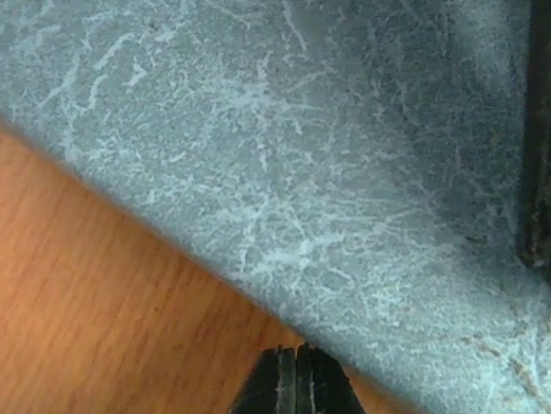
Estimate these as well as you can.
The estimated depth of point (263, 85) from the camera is 8 cm.
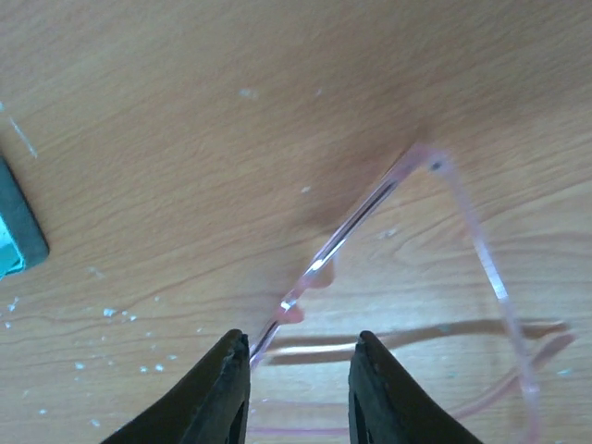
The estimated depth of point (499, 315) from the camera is 15 cm.
